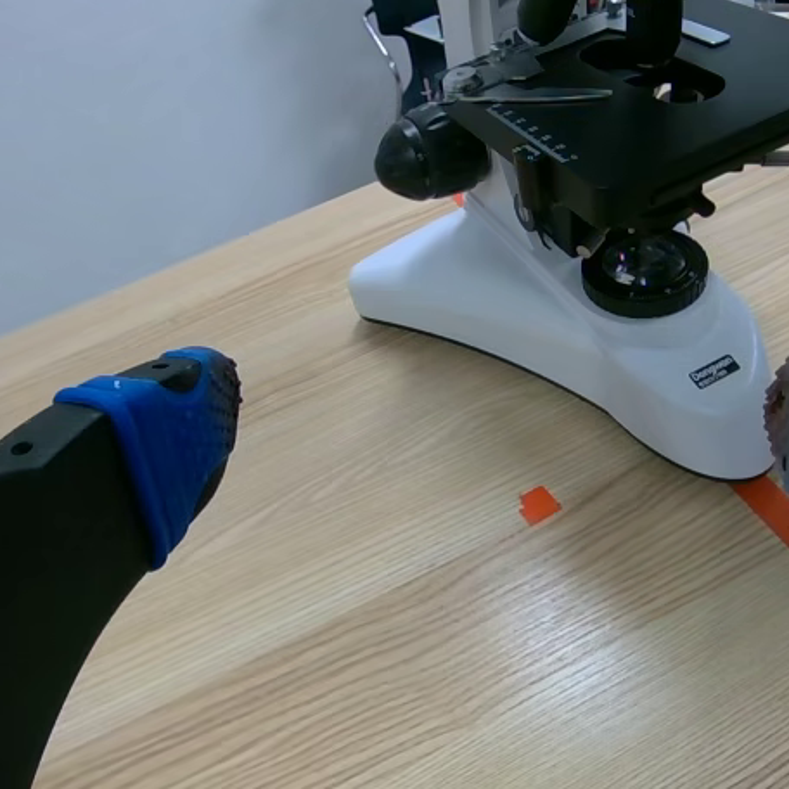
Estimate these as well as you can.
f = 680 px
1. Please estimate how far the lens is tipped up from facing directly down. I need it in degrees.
45°
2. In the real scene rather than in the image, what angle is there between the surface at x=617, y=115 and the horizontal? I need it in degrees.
2°
